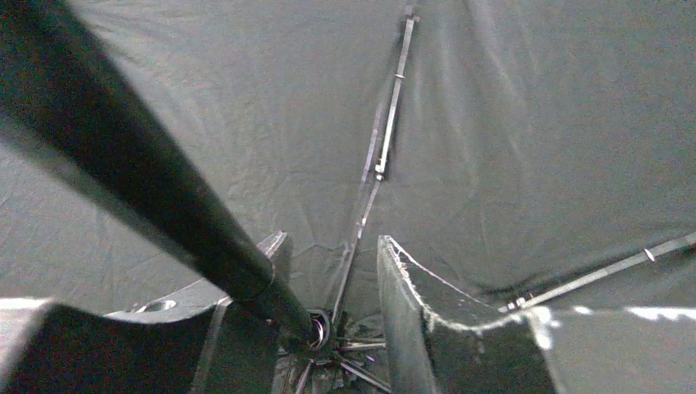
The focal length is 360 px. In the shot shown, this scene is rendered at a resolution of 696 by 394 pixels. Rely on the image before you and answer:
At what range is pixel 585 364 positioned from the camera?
3.0 centimetres

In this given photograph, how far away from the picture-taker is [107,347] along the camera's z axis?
4.4 cm

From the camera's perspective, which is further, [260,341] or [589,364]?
[260,341]

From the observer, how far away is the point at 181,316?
6.3 centimetres

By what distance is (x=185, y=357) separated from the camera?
5.7 cm

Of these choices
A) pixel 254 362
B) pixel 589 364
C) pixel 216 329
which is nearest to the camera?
pixel 589 364

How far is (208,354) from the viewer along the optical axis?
6.6 centimetres

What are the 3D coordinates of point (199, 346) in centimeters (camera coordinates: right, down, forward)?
(-2.6, 2.6, 6.2)

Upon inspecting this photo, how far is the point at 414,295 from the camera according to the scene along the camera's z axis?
83 mm

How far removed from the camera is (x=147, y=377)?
0.052 meters

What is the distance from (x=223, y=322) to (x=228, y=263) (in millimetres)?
15

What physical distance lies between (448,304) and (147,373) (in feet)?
0.187

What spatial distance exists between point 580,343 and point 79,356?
5.1 cm

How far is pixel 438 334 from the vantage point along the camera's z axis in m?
0.055

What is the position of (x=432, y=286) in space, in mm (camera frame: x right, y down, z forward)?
(22, 21, 90)

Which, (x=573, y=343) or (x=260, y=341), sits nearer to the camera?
(x=573, y=343)
